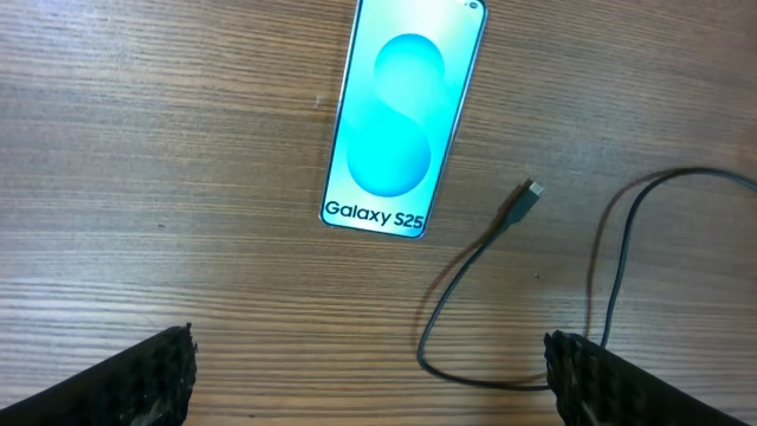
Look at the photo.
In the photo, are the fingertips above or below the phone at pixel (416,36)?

below

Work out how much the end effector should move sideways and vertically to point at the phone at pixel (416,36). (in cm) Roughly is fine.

right 2 cm, then up 7 cm

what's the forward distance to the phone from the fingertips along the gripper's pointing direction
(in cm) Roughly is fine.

approx. 16 cm

